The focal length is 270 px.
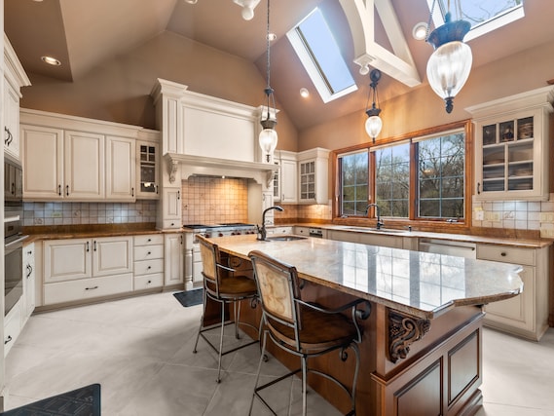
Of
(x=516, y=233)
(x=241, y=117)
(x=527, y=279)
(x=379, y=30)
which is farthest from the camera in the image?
(x=241, y=117)

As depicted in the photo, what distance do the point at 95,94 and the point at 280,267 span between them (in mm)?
4155

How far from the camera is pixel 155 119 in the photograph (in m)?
4.33

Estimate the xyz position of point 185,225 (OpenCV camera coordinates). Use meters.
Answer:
(-1.52, 0.29, 4.48)

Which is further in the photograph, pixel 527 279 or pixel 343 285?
pixel 527 279

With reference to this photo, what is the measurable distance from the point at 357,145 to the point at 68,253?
4571 mm

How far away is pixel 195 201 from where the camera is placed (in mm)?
4657

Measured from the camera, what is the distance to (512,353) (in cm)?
236

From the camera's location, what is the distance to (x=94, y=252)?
333 cm

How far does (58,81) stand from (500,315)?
592 centimetres

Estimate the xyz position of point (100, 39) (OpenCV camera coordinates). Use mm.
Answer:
(-2075, -1981, 3159)

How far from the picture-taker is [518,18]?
3.01m

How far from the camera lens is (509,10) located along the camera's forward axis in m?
3.09

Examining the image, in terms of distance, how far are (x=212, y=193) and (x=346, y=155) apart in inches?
102

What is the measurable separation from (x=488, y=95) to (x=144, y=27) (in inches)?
179

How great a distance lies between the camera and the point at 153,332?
2618 millimetres

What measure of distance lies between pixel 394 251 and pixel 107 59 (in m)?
4.58

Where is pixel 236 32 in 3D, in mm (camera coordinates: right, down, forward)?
(-697, -2965, 4616)

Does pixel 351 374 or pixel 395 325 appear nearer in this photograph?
pixel 395 325

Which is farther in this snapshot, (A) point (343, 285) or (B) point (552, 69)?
(B) point (552, 69)

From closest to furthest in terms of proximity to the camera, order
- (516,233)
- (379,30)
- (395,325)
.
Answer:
1. (395,325)
2. (516,233)
3. (379,30)

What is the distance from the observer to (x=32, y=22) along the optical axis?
2.42 meters

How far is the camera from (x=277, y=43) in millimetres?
4983
